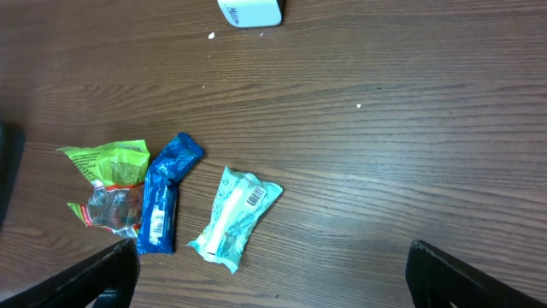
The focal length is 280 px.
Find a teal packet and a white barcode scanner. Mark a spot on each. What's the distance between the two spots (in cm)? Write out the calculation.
Teal packet: at (248, 195), depth ≈ 34.9 cm
White barcode scanner: at (249, 16), depth ≈ 40.9 cm
Difference across the image ≈ 25.5 cm
Depth difference = 40.9 − 34.9 = 6.0 cm
Total distance = √(difference across the image² + depth difference²) = √(25.5² + 6.0²) = 26.2 cm
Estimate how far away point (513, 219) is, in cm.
28.2
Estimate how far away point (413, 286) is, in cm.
9.0
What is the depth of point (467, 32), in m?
0.33
